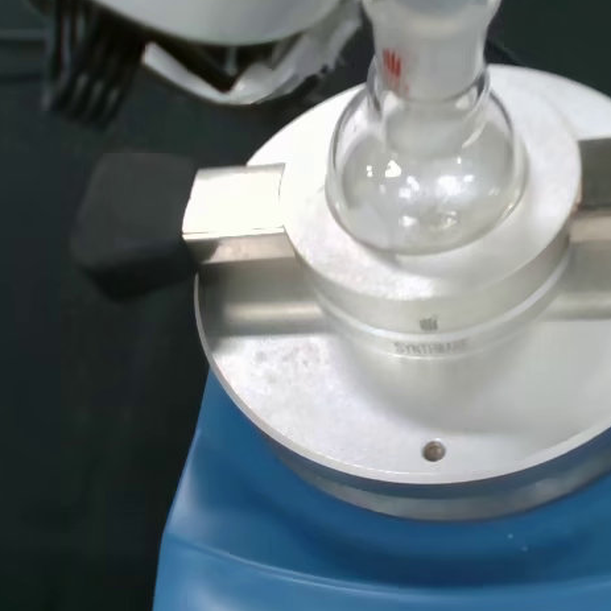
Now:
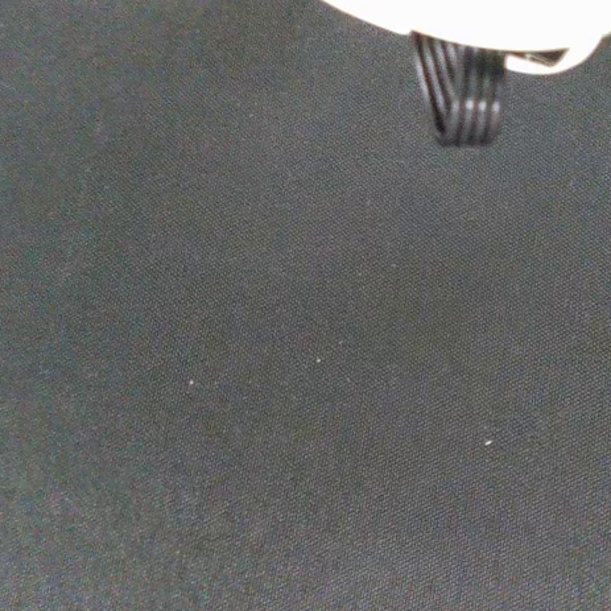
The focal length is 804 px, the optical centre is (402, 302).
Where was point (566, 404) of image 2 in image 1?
out of view
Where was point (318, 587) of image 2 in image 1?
out of view
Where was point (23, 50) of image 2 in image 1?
out of view
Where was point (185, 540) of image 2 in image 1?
out of view
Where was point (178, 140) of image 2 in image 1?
out of view
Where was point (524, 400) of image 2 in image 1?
out of view
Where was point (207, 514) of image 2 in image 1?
out of view
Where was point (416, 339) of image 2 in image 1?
out of view
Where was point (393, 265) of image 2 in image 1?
out of view
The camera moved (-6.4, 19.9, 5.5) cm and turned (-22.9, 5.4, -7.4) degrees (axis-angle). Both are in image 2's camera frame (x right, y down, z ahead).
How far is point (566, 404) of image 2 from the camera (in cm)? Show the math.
In image 1: out of view, so can't triangulate
Estimated depth ≈ 18.4 cm
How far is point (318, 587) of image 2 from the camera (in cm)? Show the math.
In image 1: out of view, so can't triangulate
Estimated depth ≈ 17.7 cm
